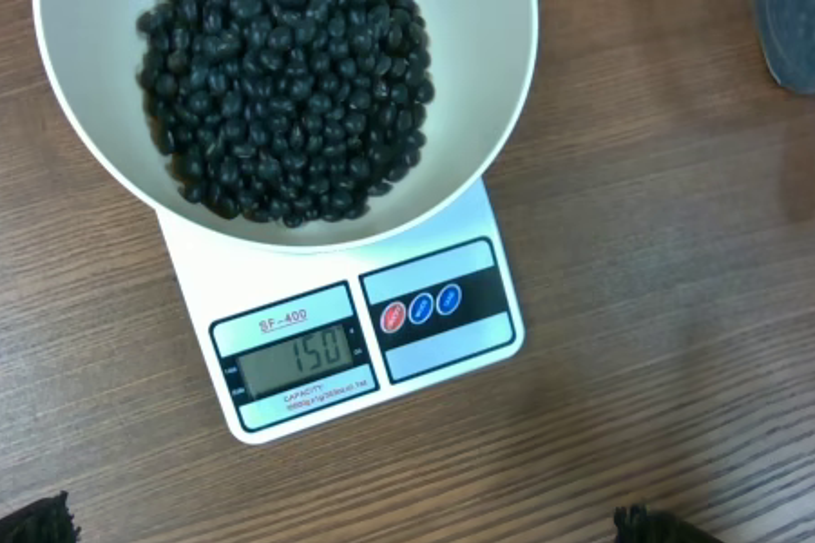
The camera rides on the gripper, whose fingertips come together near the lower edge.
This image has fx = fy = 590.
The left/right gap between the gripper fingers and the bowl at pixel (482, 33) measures 1.9 in right.
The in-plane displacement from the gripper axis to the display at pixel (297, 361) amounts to 1.2 in left and 2.5 in down.
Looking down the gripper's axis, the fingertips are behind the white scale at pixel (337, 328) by 7.1 in.
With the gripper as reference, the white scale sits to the left.
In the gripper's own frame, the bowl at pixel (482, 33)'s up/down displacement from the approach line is 2.9 in up.
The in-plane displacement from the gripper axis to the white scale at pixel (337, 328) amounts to 0.5 in left and 2.0 in down.
